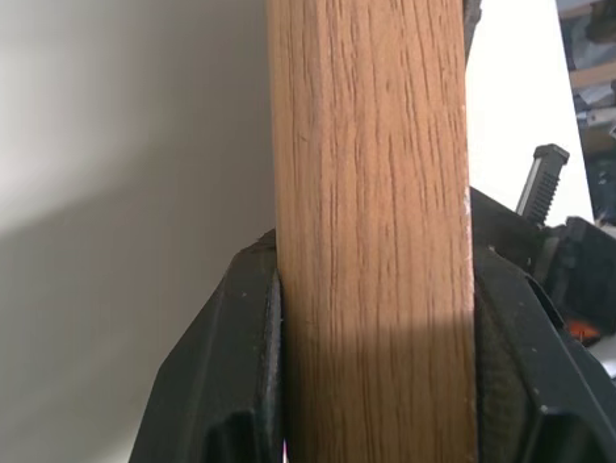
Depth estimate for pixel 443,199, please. 0.071 meters.
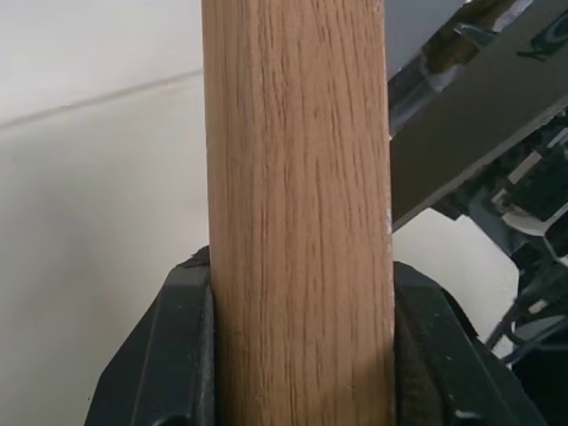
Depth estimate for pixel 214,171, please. 0.086 meters.
